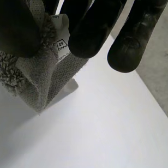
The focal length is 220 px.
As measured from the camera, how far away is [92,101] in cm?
45.3

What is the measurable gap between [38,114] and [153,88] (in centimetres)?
49.5

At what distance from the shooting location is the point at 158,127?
642mm

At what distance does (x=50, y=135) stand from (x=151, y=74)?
483mm

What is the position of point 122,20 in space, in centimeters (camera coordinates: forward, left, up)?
(69.7, -12.1, 20.3)

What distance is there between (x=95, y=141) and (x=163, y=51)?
1.334ft

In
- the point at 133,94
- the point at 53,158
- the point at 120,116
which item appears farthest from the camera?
the point at 133,94

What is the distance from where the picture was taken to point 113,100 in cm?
52.0

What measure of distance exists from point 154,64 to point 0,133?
556 millimetres

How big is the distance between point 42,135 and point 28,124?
2.9cm

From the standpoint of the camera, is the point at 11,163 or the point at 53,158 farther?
the point at 53,158

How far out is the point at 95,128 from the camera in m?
0.42

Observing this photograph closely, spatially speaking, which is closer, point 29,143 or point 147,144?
point 29,143

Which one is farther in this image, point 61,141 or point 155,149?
point 155,149

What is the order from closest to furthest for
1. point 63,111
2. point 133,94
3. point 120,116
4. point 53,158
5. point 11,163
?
point 11,163 → point 53,158 → point 63,111 → point 120,116 → point 133,94

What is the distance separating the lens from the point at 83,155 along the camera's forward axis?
14.16 inches

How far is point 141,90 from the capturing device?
67.8 centimetres

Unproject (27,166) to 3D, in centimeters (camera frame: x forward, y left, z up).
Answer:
(27.4, 7.3, -10.6)

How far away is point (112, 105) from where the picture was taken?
506 mm

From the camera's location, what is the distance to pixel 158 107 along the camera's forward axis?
0.72m

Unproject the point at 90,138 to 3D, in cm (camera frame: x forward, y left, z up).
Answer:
(39.3, -1.1, -9.7)

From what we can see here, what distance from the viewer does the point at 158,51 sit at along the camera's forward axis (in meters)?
0.68

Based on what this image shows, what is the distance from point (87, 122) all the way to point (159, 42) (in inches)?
15.62
